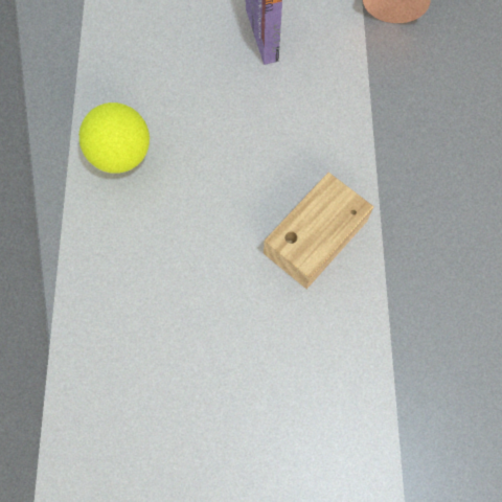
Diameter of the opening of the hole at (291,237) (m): 0.01 m
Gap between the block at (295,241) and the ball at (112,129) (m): 0.12 m
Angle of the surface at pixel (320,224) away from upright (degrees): 90°
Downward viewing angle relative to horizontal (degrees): 70°
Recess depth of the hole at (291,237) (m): 0.02 m
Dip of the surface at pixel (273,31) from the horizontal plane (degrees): 90°
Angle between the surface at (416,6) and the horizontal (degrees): 90°
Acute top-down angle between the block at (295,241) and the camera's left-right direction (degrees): 49°
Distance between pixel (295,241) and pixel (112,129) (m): 0.17 m
